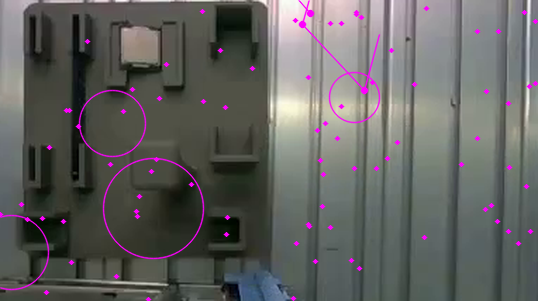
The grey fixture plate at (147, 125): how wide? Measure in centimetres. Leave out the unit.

20.7

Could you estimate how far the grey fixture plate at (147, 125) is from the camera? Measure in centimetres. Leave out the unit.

47.3

